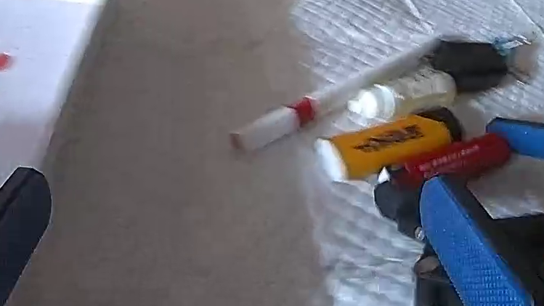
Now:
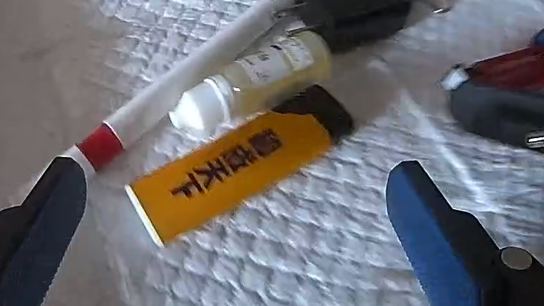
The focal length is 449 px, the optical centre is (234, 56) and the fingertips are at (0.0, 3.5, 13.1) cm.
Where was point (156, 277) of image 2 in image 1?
[331, 203]
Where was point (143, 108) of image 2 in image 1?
[333, 95]
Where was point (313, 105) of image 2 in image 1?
[443, 118]
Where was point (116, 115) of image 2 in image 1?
[314, 95]
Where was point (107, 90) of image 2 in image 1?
[302, 80]
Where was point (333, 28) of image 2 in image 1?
[458, 74]
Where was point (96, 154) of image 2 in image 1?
[302, 116]
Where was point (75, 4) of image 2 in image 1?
[277, 17]
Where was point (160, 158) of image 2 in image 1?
[338, 130]
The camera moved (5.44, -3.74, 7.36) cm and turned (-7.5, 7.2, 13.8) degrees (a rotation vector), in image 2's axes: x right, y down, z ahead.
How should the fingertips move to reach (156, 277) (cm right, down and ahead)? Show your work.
Same point in image 1: (331, 203)
Lens distortion: too large to triangulate
Depth by eye ≈ 12.4 cm
Right of the camera ≈ -2.4 cm
Down from the camera ≈ 6.8 cm
From the fingertips = (right, down, depth) − fingertips = (-2.4, 6.8, 12.4) − (0.0, 3.5, 13.1) = (-2.4, 3.3, -0.7) cm
Between the fingers? no
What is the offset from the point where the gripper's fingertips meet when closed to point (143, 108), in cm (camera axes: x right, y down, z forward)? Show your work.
Same point in image 1: (333, 95)
Lens distortion: small
Corrected for the turn = (333, 95) rotated by (7.5, -7.2, -13.8) degrees = (275, 19)
Parallax in x = 275 − 143 = 132 px
Pixels from centre = 275 − 234 = 41 px
Depth = (focal length × move right − pixels from centre × move ahead) ÷ parallax = (449 × 5.44 − 41 × 7.36) ÷ 132 = (2442.56 − 301.76) ÷ 132 = 2140.8 ÷ 132 = 16.2 cm
Right of the camera = (x − centre x) × depth ÷ focal length = (143 − 234) × 16.2 ÷ 449 = -3.3 cm
Down from the camera = (y − centre y) × depth ÷ focal length = (108 − 56) × 16.2 ÷ 449 = 1.9 cm
From the fingertips = (right, down, depth) − fingertips = (-3.3, 1.9, 16.2) − (0.0, 3.5, 13.1) = (-3.3, -1.6, 3.1) cm
Between the fingers? no
